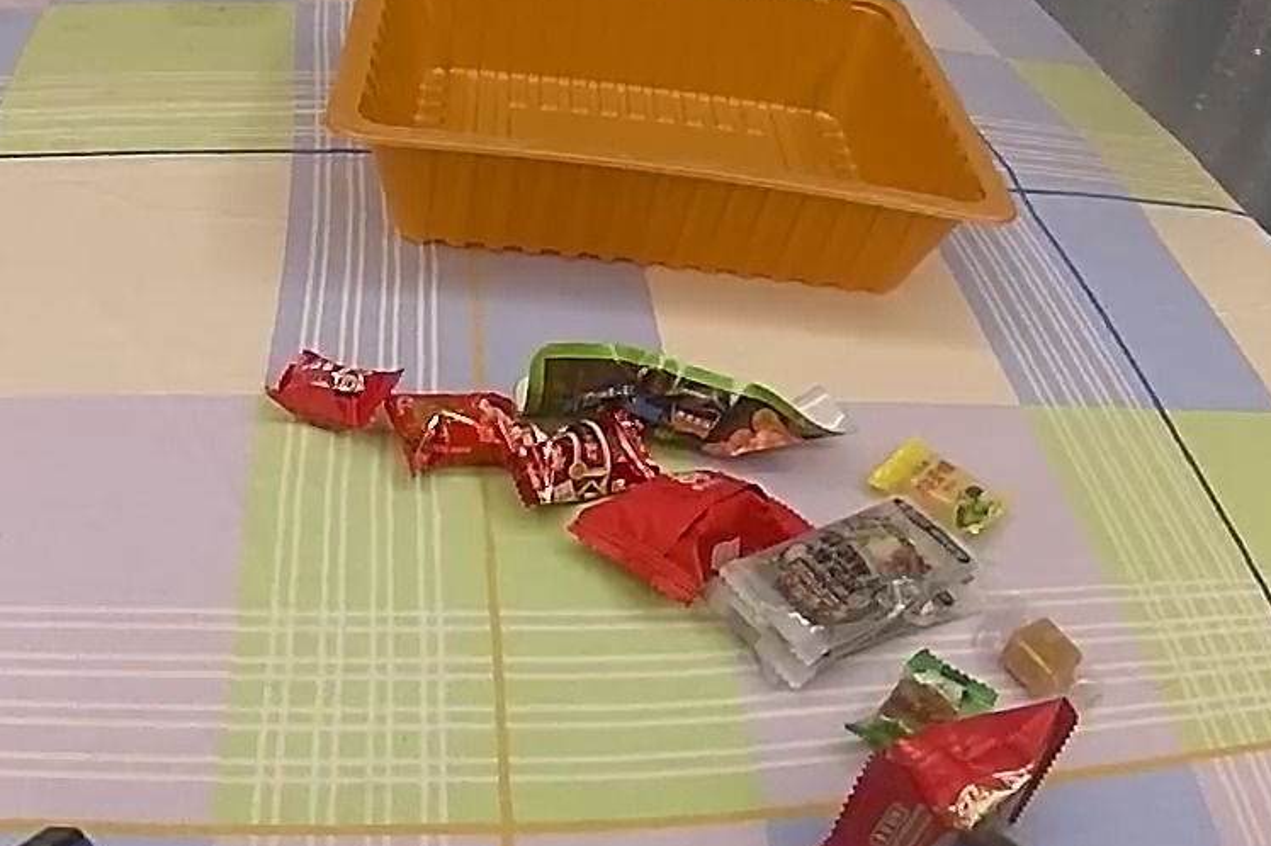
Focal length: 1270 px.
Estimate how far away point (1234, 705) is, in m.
0.382
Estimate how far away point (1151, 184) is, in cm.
64.2
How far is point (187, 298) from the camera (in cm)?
47.5
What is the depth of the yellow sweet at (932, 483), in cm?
45.6
